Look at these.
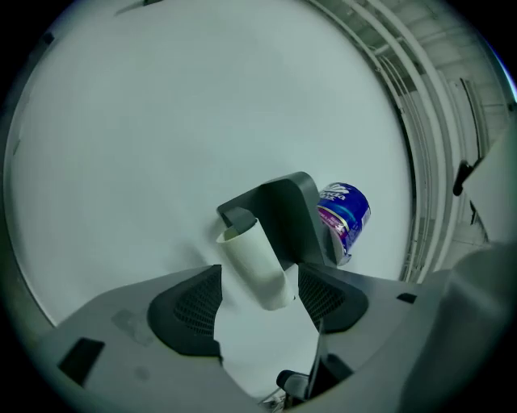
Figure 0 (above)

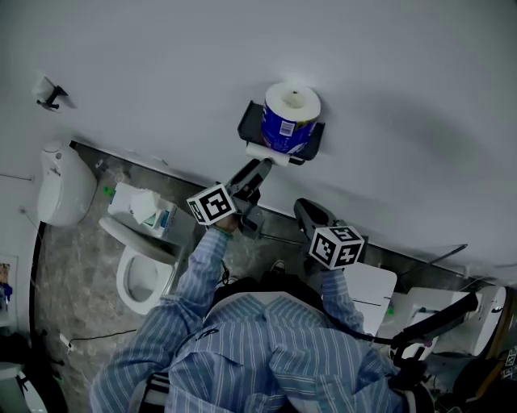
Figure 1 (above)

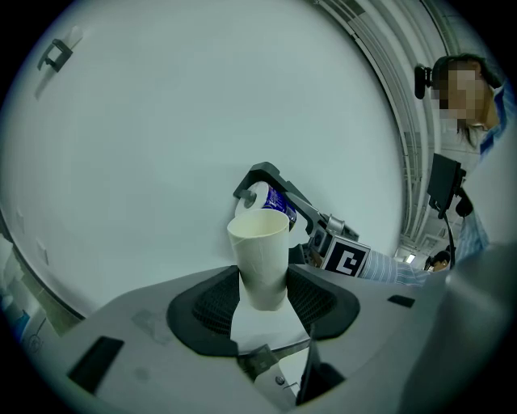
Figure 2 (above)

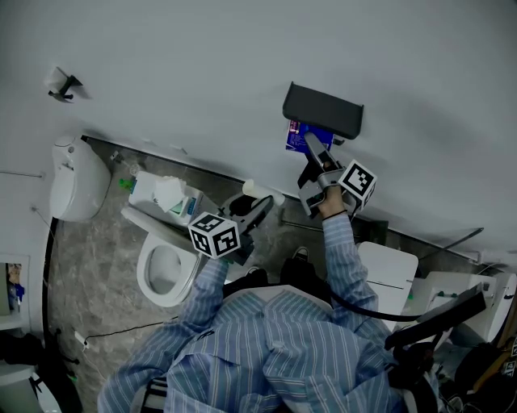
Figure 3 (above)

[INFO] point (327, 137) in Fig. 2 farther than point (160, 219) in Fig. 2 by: 15.5 centimeters
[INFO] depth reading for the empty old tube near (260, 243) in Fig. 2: 8.5 centimeters
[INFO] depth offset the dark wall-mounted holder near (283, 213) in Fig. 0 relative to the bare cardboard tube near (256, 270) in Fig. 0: 8.0 centimeters
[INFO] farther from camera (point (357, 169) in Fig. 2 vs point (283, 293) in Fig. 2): point (357, 169) in Fig. 2
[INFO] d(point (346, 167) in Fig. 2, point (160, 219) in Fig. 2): 71.2 centimeters
